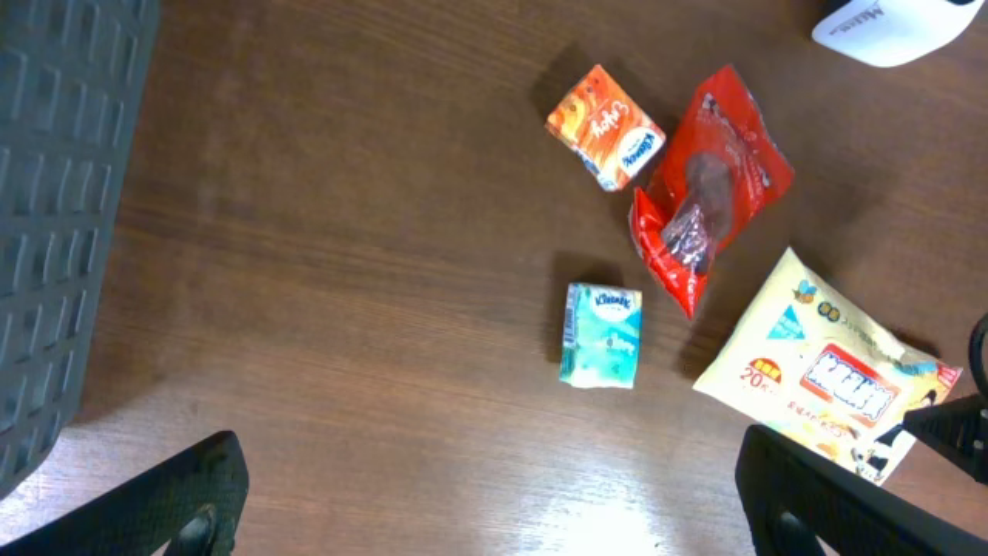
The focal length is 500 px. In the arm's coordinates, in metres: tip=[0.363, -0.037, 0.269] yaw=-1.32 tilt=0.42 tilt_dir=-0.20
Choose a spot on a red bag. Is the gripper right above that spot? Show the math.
Red bag: pixel (726, 172)
Where the gripper would land: (421, 293)
Offset right in the picture ≈ 0.218 m
Offset up in the picture ≈ 0.091 m
Picture right, in the arm's axes = (cos(yaw), sin(yaw)) = (cos(-1.32), sin(-1.32)) = (0.248, -0.969)
Picture up, in the arm's axes = (-sin(yaw), cos(yaw)) = (0.969, 0.248)
Move = offset right * picture right + offset up * picture up = 0.218 * (0.248, -0.969) + 0.091 * (0.969, 0.248) = (0.142, -0.189) m
New position = tip + move = (0.363, -0.037) + (0.142, -0.189) = (0.505, -0.226) m
Length of the move = sqrt(0.142^2 + (-0.189)^2) = 0.236 m
Lined up (within 0.02 m)? 0.236 >= 0.02, so no
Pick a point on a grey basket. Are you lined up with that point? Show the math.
Grey basket: pixel (77, 44)
Where the gripper would land: (421, 293)
Offset right in the picture ≈ -0.166 m
Offset up in the picture ≈ 0.132 m
Picture right, in the arm's axes = (cos(yaw), sin(yaw)) = (cos(-1.32), sin(-1.32)) = (0.248, -0.969)
Picture up, in the arm's axes = (-sin(yaw), cos(yaw)) = (0.969, 0.248)
Move = offset right * picture right + offset up * picture up = -0.166 * (0.248, -0.969) + 0.132 * (0.969, 0.248) = (0.087, 0.194) m
New position = tip + move = (0.363, -0.037) + (0.087, 0.194) = (0.450, 0.157) m
Length of the move = sqrt(0.087^2 + 0.194^2) = 0.213 m
Lined up (within 0.02 m)? 0.213 >= 0.02, so no
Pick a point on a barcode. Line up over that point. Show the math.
Barcode: pixel (575, 291)
Where the gripper would land: (421, 293)
Offset right in the picture ≈ 0.110 m
Offset up in the picture ≈ 0.003 m
Picture right, in the arm's axes = (cos(yaw), sin(yaw)) = (cos(-1.32), sin(-1.32)) = (0.248, -0.969)
Picture up, in the arm's axes = (-sin(yaw), cos(yaw)) = (0.969, 0.248)
Move = offset right * picture right + offset up * picture up = 0.110 * (0.248, -0.969) + 0.003 * (0.969, 0.248) = (0.030, -0.106) m
New position = tip + move = (0.363, -0.037) + (0.030, -0.106) = (0.393, -0.143) m
Length of the move = sqrt(0.030^2 + (-0.106)^2) = 0.110 m
Lined up before the move (within 0.02 m)? 0.110 >= 0.02, so no
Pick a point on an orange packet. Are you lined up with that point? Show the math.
Orange packet: pixel (598, 122)
Where the gripper would land: (421, 293)
Offset right in the picture ≈ 0.121 m
Offset up in the picture ≈ 0.123 m
Picture right, in the arm's axes = (cos(yaw), sin(yaw)) = (cos(-1.32), sin(-1.32)) = (0.248, -0.969)
Picture up, in the arm's axes = (-sin(yaw), cos(yaw)) = (0.969, 0.248)
Move = offset right * picture right + offset up * picture up = 0.121 * (0.248, -0.969) + 0.123 * (0.969, 0.248) = (0.149, -0.087) m
New position = tip + move = (0.363, -0.037) + (0.149, -0.087) = (0.512, -0.124) m
Length of the move = sqrt(0.149^2 + (-0.087)^2) = 0.173 m
Lined up (within 0.02 m)? 0.173 >= 0.02, so no
